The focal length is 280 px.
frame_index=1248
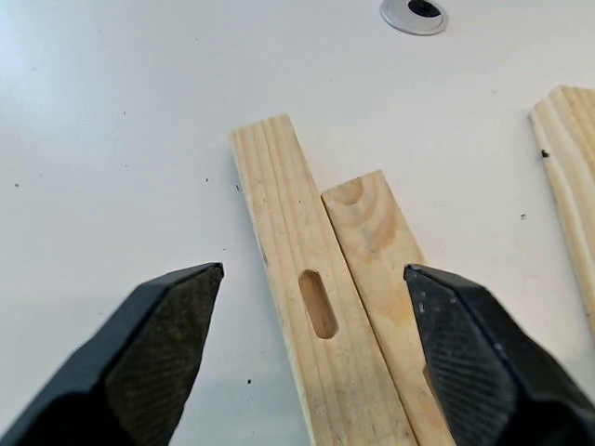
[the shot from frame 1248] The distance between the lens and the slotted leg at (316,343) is 114 mm.
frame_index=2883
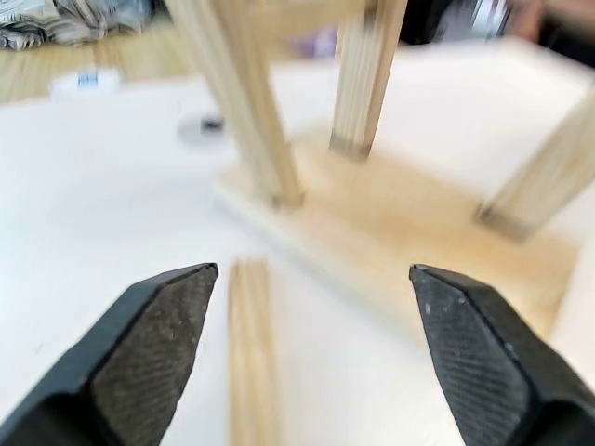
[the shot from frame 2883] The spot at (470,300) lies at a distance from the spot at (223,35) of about 145 mm.
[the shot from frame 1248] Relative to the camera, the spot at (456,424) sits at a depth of 69 mm.
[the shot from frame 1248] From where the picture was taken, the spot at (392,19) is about 246 mm away.
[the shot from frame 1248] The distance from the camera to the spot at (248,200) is 143 mm.
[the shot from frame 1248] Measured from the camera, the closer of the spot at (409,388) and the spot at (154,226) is the spot at (409,388).
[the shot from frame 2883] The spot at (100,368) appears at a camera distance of 51 mm.
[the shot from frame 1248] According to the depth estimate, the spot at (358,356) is 113 mm from the camera.
